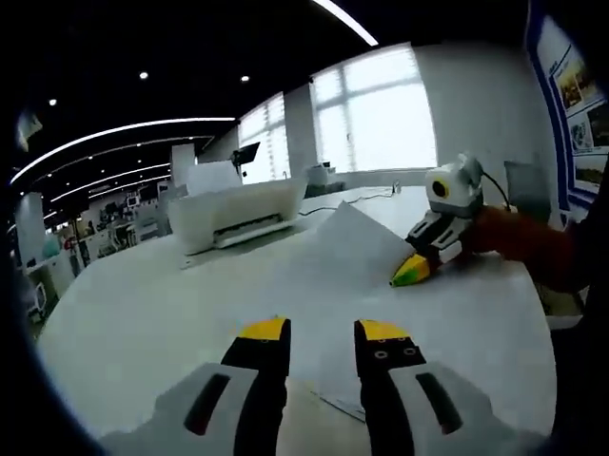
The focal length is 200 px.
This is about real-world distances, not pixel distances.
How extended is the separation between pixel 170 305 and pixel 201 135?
18.818ft

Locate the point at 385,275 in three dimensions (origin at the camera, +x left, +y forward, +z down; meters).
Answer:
(-0.083, 0.234, 0.059)

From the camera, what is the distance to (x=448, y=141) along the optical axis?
5.740 ft

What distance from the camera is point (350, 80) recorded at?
227.3cm

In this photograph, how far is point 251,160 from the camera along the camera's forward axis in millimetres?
2564

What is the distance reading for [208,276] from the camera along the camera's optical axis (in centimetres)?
31.2

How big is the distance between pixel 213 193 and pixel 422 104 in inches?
96.51

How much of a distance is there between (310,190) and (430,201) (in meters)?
2.429

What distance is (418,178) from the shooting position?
6.940 feet

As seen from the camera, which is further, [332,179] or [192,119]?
[192,119]

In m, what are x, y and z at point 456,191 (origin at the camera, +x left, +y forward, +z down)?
(-0.170, 0.202, -0.045)

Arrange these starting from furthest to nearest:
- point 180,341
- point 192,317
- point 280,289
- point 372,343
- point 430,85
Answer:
point 430,85 → point 280,289 → point 192,317 → point 180,341 → point 372,343

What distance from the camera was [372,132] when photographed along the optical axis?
2340 mm

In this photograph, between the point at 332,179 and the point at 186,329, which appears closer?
the point at 186,329

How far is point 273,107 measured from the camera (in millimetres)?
3346

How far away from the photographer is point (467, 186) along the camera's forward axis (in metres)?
0.194

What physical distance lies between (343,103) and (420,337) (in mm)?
3005

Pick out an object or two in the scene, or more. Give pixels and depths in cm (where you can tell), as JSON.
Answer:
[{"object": "white printer", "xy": [238, 203], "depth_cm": 49.8}, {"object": "white table", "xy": [133, 304]}]
